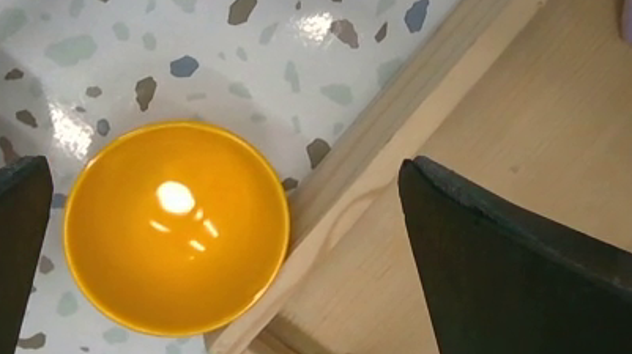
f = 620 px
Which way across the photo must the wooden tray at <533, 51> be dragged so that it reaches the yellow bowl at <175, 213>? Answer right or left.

left

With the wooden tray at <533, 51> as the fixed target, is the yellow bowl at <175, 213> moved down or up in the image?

up

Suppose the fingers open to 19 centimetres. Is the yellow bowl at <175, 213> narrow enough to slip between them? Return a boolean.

true

